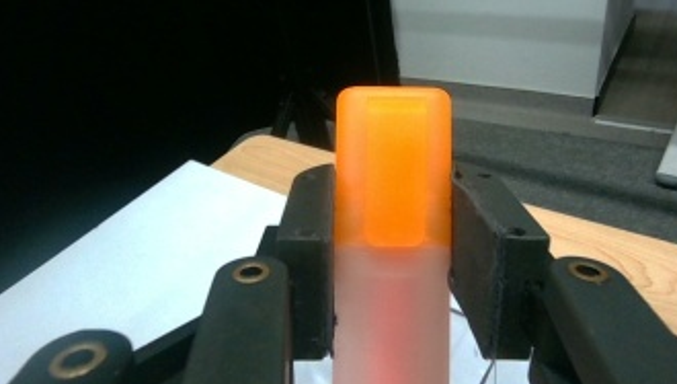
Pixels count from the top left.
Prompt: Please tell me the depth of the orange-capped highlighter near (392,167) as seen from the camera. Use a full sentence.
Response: Looking through the camera, the orange-capped highlighter near (392,167) is about 94 millimeters away.

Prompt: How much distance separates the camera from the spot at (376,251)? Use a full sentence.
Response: The camera is separated from the spot at (376,251) by 92 millimeters.

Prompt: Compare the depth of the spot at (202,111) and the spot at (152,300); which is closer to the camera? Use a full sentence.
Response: Of the spot at (202,111) and the spot at (152,300), the shallower in depth is the spot at (152,300).

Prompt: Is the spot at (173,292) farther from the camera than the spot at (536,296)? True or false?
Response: True

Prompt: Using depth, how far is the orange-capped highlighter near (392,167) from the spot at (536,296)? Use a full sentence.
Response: A straight line from the orange-capped highlighter near (392,167) to the spot at (536,296) would be 38 millimeters long.

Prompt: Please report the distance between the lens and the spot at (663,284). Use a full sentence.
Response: Seen from the camera, the spot at (663,284) lies at a depth of 301 millimeters.

